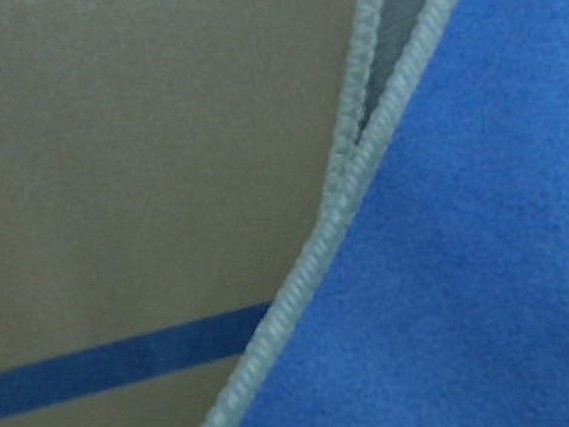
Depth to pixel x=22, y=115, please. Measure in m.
0.156 m
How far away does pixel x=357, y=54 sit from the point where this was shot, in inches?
6.4 in
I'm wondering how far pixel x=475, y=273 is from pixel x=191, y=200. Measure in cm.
6.5 cm
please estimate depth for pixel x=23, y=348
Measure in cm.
15.6 cm
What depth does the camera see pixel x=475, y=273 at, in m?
0.151 m
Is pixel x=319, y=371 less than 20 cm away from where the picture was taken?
Yes
